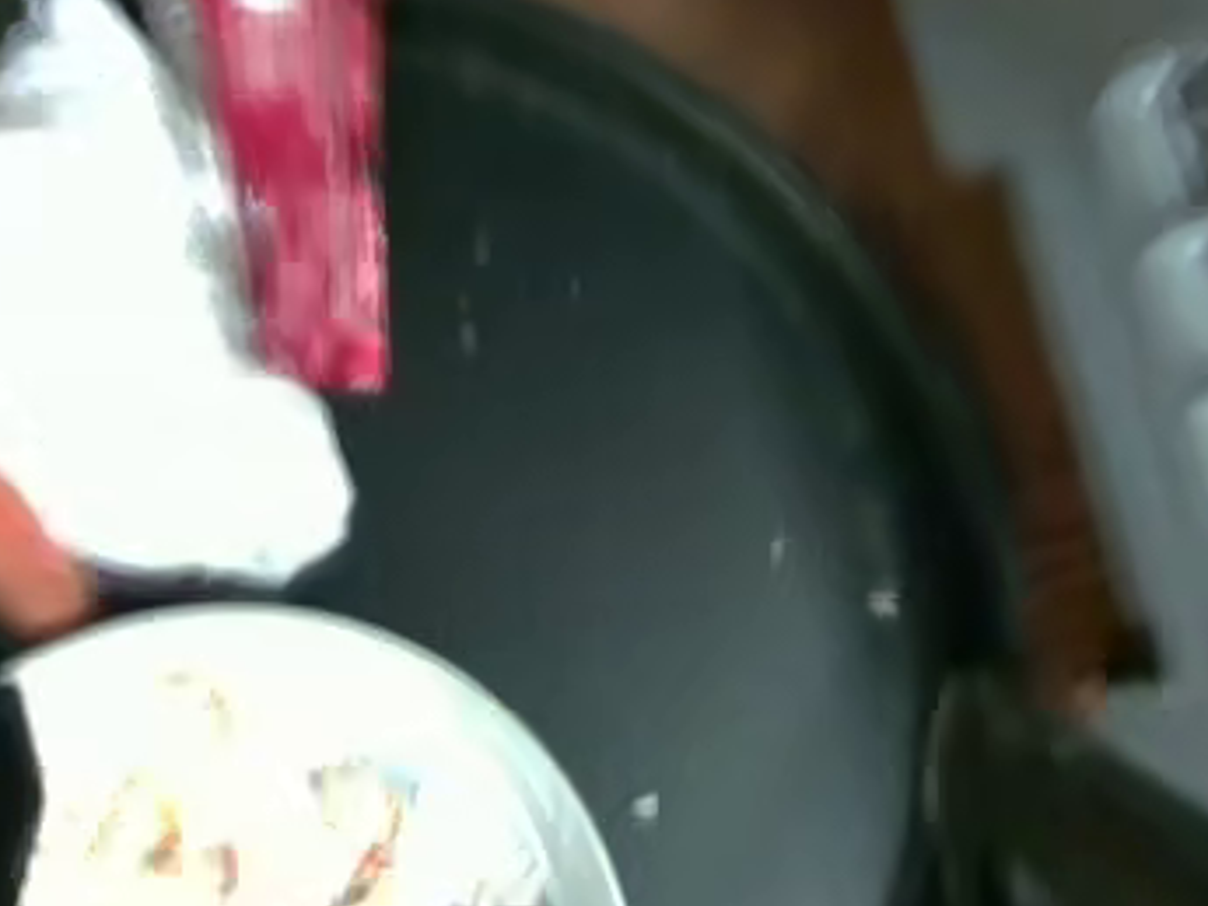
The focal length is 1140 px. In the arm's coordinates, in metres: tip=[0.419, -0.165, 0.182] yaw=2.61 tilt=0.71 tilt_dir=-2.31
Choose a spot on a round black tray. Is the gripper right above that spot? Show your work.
Round black tray: pixel (702, 404)
Spot straight below the gripper: (354, 657)
Gap right in the image ≈ 0.093 m
Gap up in the image ≈ 0.066 m
Image right, in the arm's axes = (cos(yaw), sin(yaw)) = (cos(2.61), sin(2.61)) = (-0.862, 0.507)
Image up, in the arm's axes = (-sin(yaw), cos(yaw)) = (-0.507, -0.862)
Move = gap right × image right + gap up × image up = 0.093 × (-0.862, 0.507) + 0.066 × (-0.507, -0.862) = (-0.114, -0.010) m
New position = tip + move = (0.419, -0.165) + (-0.114, -0.010) = (0.305, -0.175) m
Distance to move = √((-0.114)² + (-0.010)²) = 0.114 m
Lined up (within 0.02 m)? 0.114 ≥ 0.02, so no
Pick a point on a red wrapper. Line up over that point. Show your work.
Red wrapper: pixel (274, 103)
Spot straight below the gripper: (354, 657)
Gap right in the image ≈ -0.025 m
Gap up in the image ≈ 0.131 m
Image right, in the arm's axes = (cos(yaw), sin(yaw)) = (cos(2.61), sin(2.61)) = (-0.862, 0.507)
Image up, in the arm's axes = (-sin(yaw), cos(yaw)) = (-0.507, -0.862)
Move = gap right × image right + gap up × image up = -0.025 × (-0.862, 0.507) + 0.131 × (-0.507, -0.862) = (-0.045, -0.126) m
New position = tip + move = (0.419, -0.165) + (-0.045, -0.126) = (0.374, -0.291) m
Distance to move = √((-0.045)² + (-0.126)²) = 0.134 m
Lined up before moving (within 0.02 m)? 0.134 ≥ 0.02, so no
